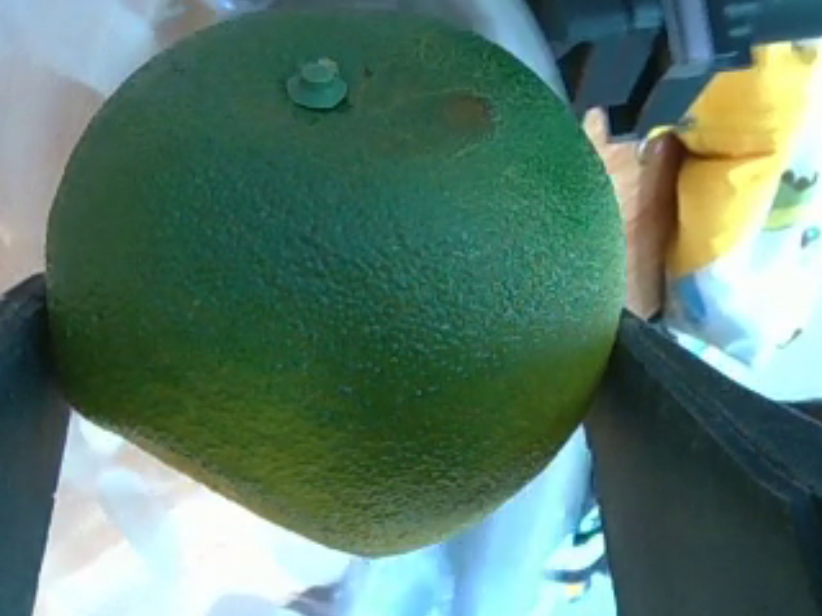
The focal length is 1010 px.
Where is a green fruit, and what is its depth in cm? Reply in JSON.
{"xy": [337, 245], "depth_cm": 10.7}
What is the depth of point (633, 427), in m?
0.119
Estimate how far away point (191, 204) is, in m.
0.110
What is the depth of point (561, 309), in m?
0.112
